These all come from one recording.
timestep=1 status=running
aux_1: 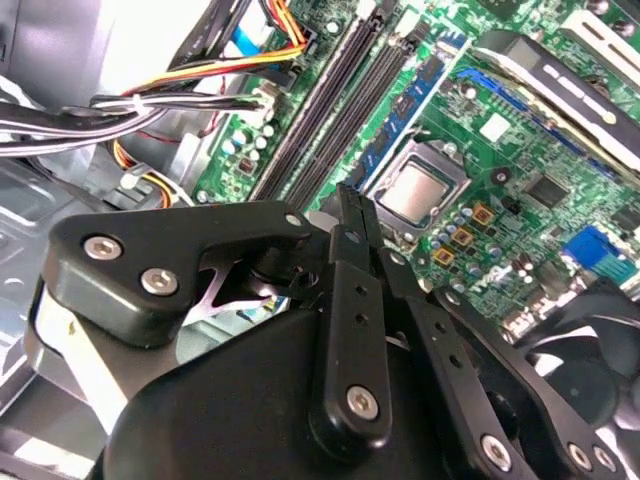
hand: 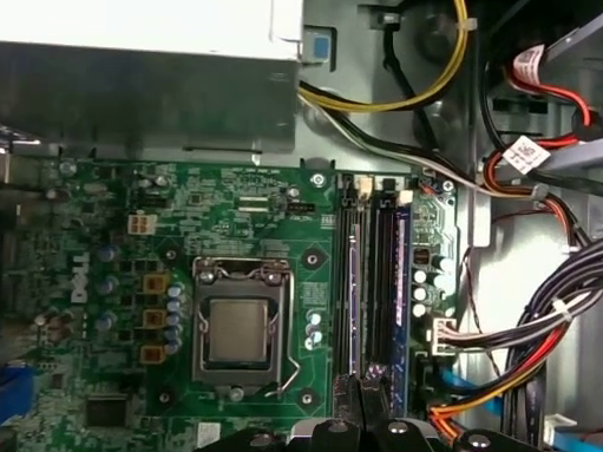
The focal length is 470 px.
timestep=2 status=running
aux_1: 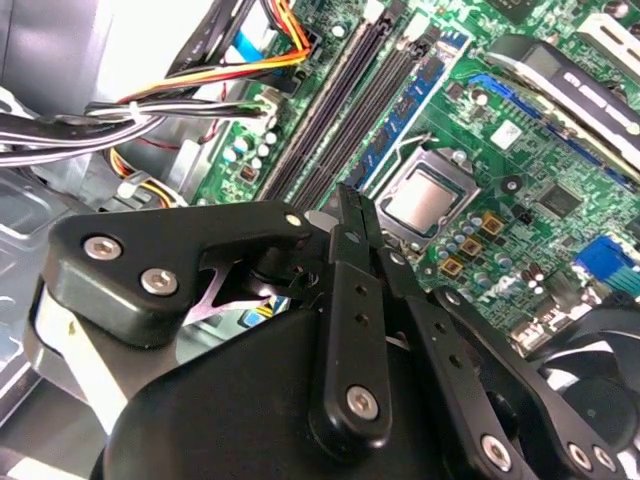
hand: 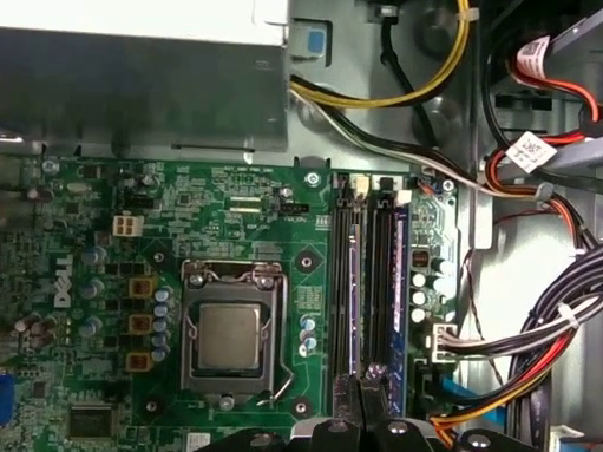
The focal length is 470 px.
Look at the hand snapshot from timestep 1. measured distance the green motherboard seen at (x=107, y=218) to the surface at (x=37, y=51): 14 centimetres.
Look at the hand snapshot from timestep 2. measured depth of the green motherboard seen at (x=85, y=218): 24 centimetres.
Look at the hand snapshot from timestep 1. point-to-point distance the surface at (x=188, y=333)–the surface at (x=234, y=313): 3 centimetres.
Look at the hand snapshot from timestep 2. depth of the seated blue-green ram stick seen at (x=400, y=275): 23 centimetres.
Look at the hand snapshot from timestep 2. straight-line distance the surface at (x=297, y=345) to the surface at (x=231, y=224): 7 centimetres.
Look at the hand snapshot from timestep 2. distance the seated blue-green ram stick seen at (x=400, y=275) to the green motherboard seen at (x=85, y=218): 16 centimetres.
